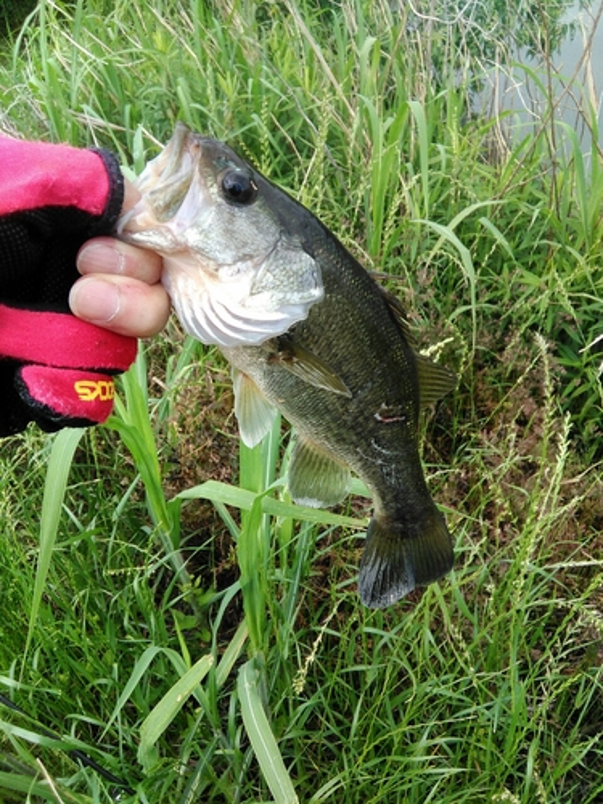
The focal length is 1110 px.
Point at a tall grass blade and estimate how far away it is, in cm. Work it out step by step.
Position in the image: (52, 516)
Endpoints: (24, 661), (68, 428)
Size in pixels = sqrt((68 - 24)**2 + (661 - 428)**2) = 237 px
Physical size ~ 15.0 cm
Depth = focal length * physical size / size in pixels = 1110 * 15.0 / 237 = 70.3 cm
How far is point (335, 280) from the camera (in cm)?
64.8
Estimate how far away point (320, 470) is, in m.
0.723
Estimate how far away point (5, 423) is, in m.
0.664
